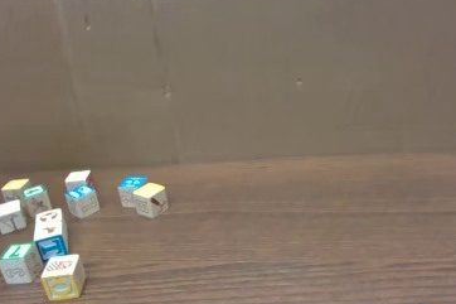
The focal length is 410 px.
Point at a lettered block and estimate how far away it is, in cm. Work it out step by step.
Pixel: (51, 236)
Edge pixels: (34, 239), (65, 230)
Size in the image = √((65 - 34)² + (239 - 230)²) = 32 px
Real size ≈ 3.4 cm
Distance from the camera = focal length × real size / size in the image = 410 × 3.4 / 32 = 43.6 cm
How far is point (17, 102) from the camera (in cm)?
66.1
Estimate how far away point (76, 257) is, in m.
0.400
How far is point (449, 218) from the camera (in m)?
0.429
